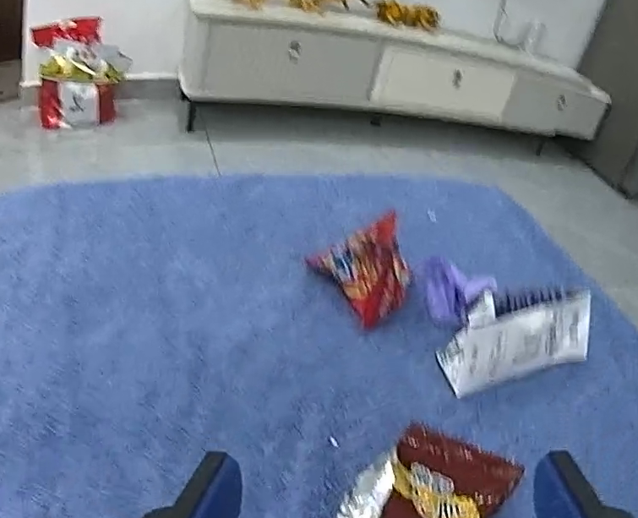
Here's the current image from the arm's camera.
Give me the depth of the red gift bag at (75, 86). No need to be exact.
150 centimeters
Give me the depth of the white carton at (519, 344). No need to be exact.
32 centimeters
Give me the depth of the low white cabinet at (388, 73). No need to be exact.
175 centimeters
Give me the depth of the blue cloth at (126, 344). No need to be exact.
30 centimeters
